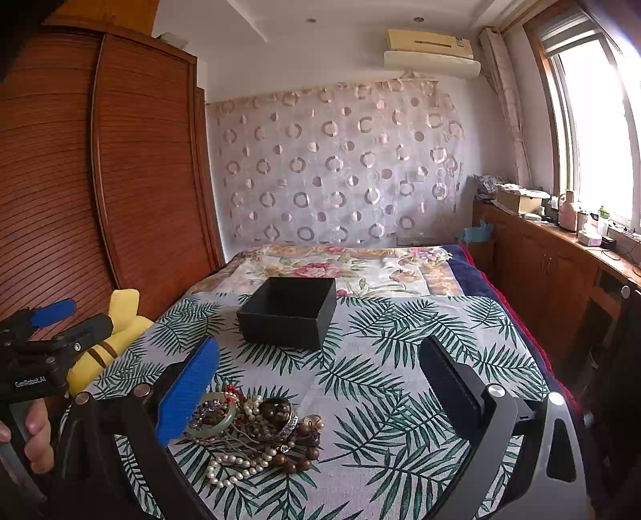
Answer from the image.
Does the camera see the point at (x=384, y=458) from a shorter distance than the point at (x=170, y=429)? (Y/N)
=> N
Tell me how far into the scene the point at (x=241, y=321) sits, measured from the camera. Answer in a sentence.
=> The photo places the point at (x=241, y=321) at a depth of 354 millimetres.
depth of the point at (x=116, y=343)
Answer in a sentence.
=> The estimated depth of the point at (x=116, y=343) from the camera is 505 millimetres.
